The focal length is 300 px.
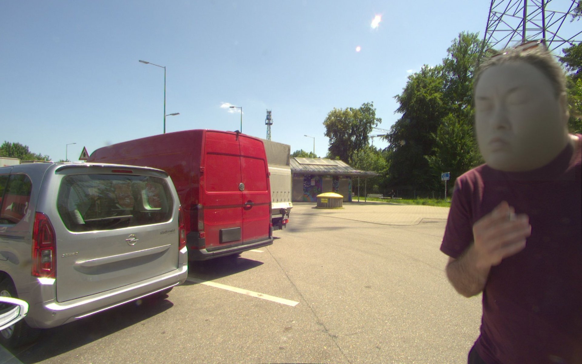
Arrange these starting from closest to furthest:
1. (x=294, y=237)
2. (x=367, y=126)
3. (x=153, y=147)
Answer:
1. (x=153, y=147)
2. (x=294, y=237)
3. (x=367, y=126)

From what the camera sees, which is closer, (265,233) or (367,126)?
(265,233)

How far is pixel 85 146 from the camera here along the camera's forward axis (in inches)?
631

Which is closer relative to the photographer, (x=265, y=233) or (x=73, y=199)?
(x=73, y=199)

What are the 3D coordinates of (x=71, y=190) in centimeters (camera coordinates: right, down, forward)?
(-215, 3, 290)

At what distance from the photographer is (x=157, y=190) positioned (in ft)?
12.8

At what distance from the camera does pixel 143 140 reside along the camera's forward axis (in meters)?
6.06

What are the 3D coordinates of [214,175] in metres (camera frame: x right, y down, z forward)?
(-1.31, -0.20, 5.07)

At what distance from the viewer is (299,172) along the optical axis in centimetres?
2726

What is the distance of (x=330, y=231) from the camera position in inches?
433

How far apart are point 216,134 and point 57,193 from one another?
2711mm

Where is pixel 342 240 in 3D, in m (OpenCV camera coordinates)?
(1.52, 1.53, 8.92)

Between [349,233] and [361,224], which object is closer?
[349,233]

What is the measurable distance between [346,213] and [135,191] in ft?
49.7

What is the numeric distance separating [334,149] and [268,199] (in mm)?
59011

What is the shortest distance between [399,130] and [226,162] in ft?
162

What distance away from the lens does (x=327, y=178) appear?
29897 millimetres

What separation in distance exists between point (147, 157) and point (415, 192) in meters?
46.2

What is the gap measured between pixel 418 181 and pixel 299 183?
27761 mm

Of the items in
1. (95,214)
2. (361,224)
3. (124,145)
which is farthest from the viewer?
(361,224)

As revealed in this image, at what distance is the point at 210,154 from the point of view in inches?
199

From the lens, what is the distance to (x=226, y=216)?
5.22 metres

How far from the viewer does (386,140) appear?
173ft
